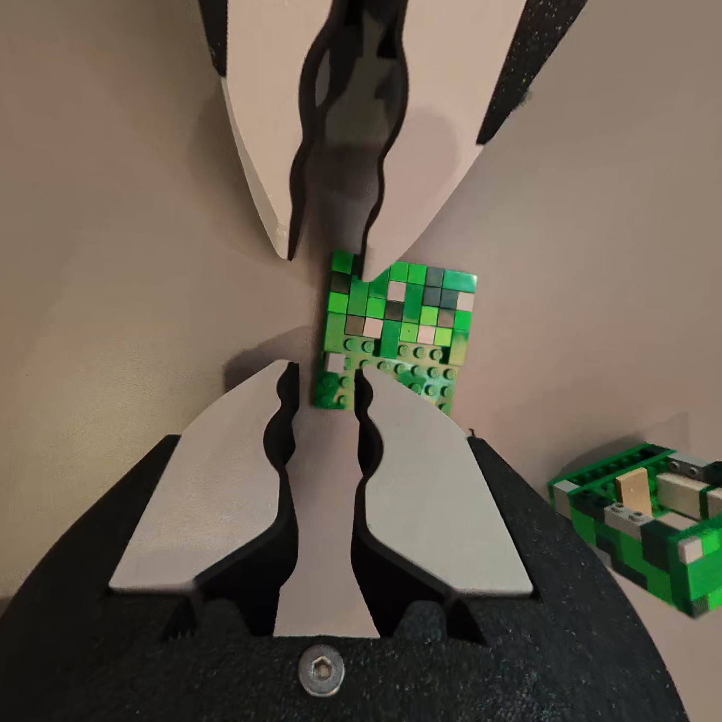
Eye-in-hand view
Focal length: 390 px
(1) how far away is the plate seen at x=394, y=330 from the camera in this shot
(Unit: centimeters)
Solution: That's 16.9 centimeters.
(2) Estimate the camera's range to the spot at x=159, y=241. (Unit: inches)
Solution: About 5.7 inches.
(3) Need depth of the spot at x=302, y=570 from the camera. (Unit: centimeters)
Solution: I'd estimate 17.0 centimeters.
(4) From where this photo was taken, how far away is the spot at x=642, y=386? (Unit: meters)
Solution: Roughly 0.223 meters from the viewpoint.
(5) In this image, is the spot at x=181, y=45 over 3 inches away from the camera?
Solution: yes
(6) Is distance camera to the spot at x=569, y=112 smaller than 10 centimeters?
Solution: no
